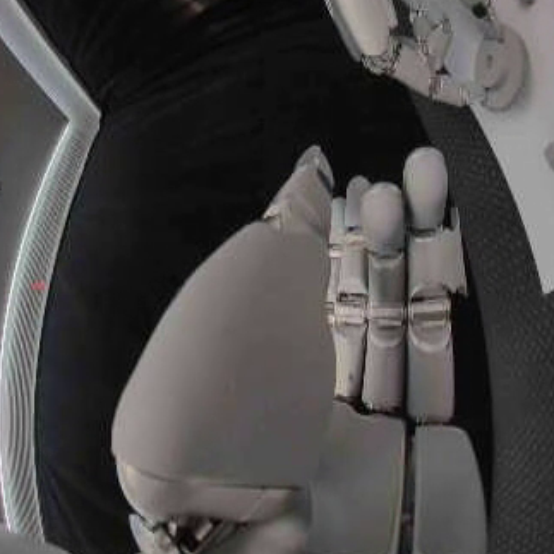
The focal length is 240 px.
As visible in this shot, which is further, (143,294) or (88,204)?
(88,204)

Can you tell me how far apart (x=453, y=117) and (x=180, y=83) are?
54.57 inches

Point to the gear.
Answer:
(503,69)

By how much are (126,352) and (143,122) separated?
1.028 meters

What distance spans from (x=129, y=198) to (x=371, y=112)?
107.9 centimetres

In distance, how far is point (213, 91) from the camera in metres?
0.983

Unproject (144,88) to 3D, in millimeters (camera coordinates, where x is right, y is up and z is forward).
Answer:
(-899, 1001, 1230)

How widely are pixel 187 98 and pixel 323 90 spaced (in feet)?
2.346

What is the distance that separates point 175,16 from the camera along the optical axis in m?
0.903

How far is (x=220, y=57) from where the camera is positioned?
105.8cm

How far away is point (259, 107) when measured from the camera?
0.859 metres

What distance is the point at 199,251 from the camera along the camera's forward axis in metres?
0.763

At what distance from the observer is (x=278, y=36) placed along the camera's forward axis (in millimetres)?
964

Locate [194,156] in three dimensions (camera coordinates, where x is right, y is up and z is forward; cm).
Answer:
(-34.5, 39.6, 89.1)

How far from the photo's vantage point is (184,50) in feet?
3.559

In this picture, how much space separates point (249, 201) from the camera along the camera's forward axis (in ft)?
2.485
